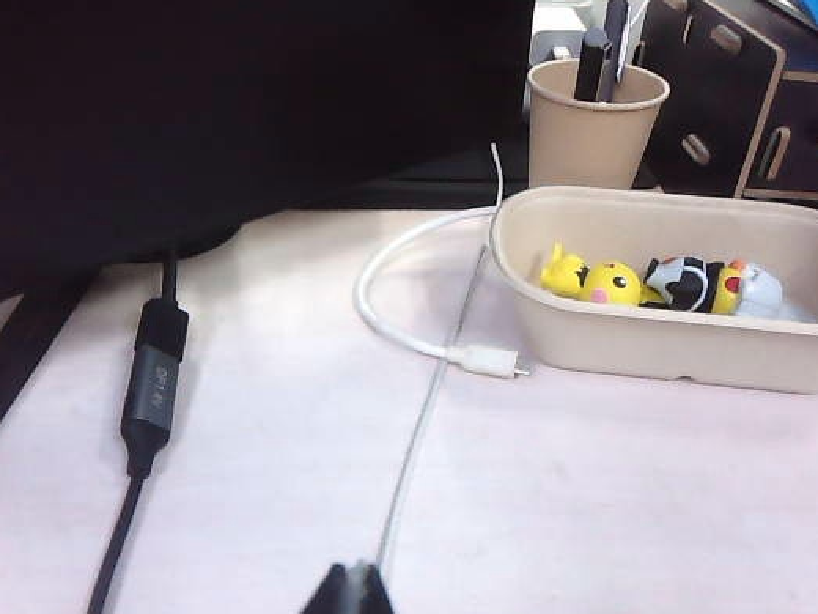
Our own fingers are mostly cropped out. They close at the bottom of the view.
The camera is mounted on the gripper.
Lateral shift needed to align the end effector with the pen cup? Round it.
9cm to the right

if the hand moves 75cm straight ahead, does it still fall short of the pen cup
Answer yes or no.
No

